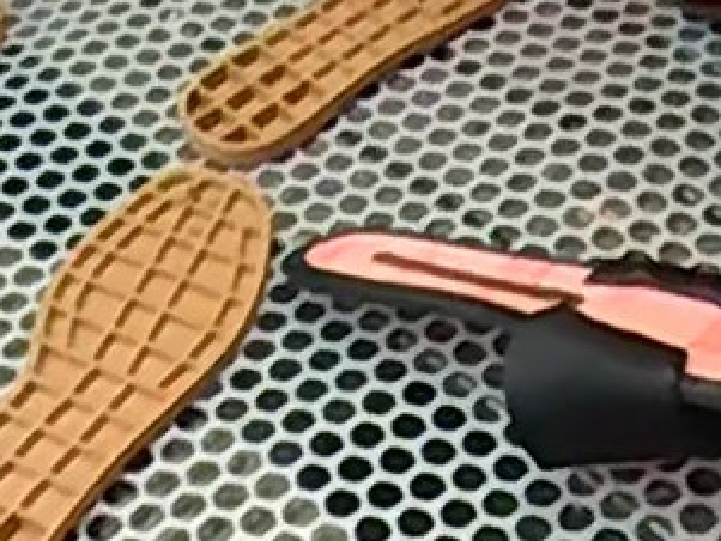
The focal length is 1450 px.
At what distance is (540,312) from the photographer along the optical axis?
0.491 m

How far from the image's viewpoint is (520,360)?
0.472 meters

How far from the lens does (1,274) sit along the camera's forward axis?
593 mm

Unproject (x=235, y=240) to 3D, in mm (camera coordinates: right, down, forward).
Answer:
(-50, -12, 586)

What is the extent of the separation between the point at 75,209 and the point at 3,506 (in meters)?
0.157

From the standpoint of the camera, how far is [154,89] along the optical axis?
2.162 ft

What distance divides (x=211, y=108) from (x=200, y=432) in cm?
16.9

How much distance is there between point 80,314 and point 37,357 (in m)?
0.025

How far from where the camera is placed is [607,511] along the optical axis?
0.483 metres

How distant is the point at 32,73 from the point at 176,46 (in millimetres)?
67

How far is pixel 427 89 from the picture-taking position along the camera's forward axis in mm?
646

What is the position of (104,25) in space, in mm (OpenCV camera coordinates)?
(-120, -115, 692)

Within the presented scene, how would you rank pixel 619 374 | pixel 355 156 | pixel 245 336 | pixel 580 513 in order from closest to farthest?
pixel 619 374, pixel 580 513, pixel 245 336, pixel 355 156

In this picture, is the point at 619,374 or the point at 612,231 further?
the point at 612,231

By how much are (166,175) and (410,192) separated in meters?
0.104

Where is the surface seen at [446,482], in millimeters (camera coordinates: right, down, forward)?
(30, 73, 501)

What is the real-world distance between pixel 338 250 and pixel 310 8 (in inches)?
6.50

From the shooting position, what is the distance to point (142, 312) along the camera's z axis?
1.841 ft

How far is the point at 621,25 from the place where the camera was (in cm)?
66.4

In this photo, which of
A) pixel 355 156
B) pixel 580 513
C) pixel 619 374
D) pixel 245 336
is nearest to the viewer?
pixel 619 374

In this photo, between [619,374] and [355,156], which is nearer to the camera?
[619,374]

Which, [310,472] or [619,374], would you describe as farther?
[310,472]

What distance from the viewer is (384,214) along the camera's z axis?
0.598m
